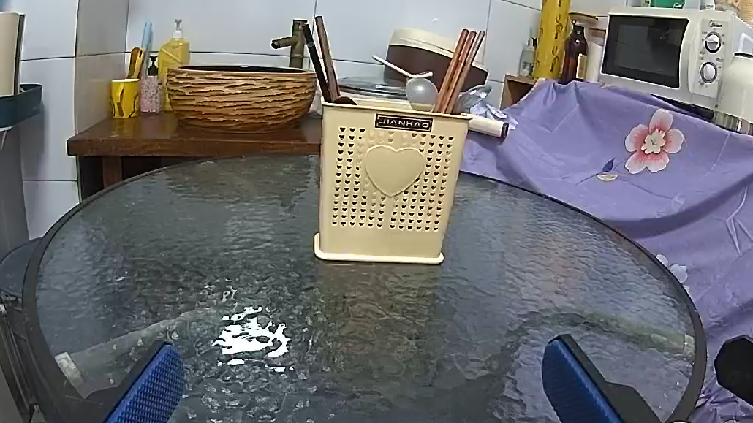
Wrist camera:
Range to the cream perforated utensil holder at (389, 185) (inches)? About 16.9 inches.
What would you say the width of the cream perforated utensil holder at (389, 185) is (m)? It measures about 0.132 meters.
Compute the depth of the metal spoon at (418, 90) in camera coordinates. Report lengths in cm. Estimated at 47.1 centimeters.
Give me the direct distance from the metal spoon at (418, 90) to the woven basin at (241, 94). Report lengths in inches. Roughly 22.8 inches.
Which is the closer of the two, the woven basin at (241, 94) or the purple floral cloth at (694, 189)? The purple floral cloth sits closer.
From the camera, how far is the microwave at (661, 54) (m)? The camera is 0.918 meters from the microwave at (661, 54).
